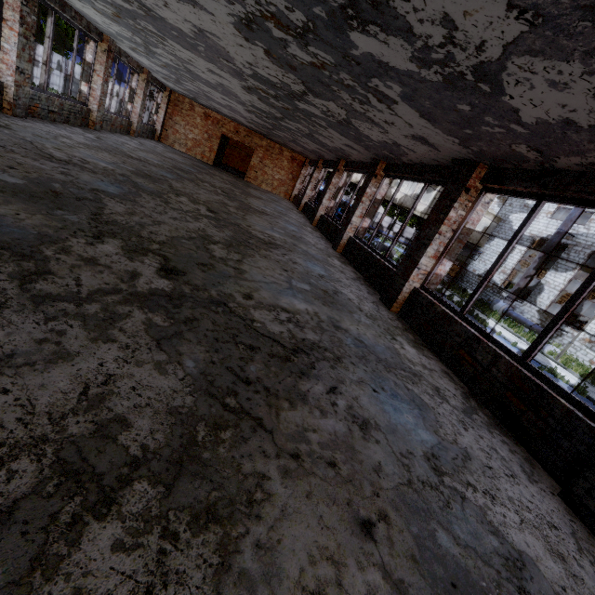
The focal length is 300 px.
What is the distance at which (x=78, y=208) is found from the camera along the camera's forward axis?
418 centimetres

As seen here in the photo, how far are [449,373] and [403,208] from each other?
2512 centimetres

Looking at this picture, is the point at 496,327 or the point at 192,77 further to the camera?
the point at 496,327

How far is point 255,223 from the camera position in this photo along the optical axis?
872 centimetres

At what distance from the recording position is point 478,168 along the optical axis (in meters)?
5.39

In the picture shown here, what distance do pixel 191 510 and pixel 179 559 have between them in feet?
0.65

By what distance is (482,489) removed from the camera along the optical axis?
2.53 meters

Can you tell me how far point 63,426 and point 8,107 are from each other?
10.2m

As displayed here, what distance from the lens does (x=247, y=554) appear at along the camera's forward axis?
1.40m

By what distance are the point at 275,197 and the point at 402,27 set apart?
17627 mm

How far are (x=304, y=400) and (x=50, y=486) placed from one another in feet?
5.61

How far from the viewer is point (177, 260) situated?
4.03 metres

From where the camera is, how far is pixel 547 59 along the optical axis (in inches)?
92.3

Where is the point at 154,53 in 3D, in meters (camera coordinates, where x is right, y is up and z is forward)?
(-4.66, 7.97, 9.71)

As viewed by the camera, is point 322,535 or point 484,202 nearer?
point 322,535

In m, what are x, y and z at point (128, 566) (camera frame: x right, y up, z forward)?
(-0.68, -1.08, 1.20)

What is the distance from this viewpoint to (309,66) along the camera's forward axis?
15.5 feet

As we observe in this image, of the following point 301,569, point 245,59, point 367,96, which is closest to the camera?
point 301,569

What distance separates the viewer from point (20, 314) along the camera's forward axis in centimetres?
209

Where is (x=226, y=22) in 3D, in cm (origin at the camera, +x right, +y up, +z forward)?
(-109, 423, 458)

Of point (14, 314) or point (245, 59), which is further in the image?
point (245, 59)

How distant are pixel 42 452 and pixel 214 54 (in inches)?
316

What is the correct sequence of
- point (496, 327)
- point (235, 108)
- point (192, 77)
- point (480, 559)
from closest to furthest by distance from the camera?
point (480, 559)
point (192, 77)
point (235, 108)
point (496, 327)
